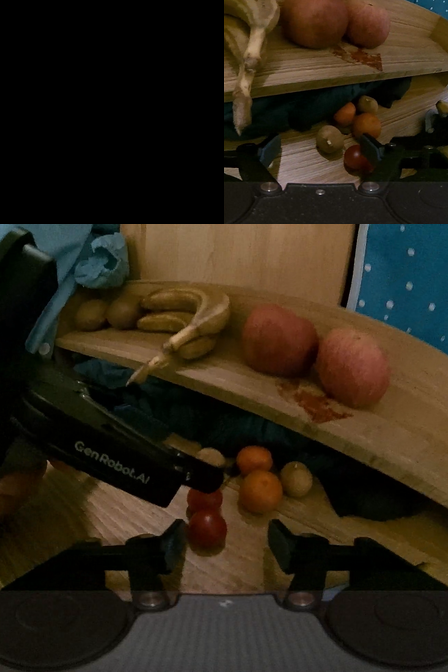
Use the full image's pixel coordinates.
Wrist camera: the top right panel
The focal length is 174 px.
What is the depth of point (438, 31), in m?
0.316
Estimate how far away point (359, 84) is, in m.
0.185
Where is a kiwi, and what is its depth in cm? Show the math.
Location: (330, 139)
Edges: (315, 139), (344, 139)
Span in the image = 344 - 315 = 29 px
True span ≈ 2.7 cm
Distance from the camera = focal length * true span / span in the image = 174 * 2.7 / 29 = 16.2 cm
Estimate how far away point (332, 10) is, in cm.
15.0
